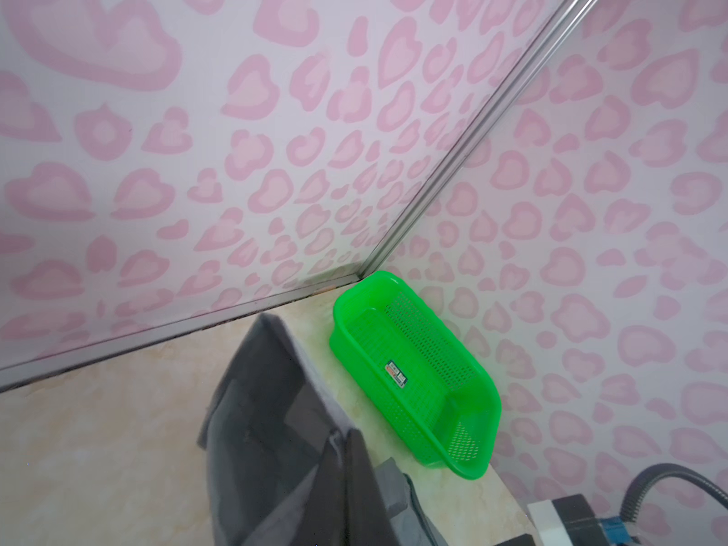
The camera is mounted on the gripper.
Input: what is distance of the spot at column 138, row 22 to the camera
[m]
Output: 0.214
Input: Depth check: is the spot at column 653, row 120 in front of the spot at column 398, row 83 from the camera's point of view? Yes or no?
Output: No
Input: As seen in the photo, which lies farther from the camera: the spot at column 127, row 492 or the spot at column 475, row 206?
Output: spot at column 475, row 206
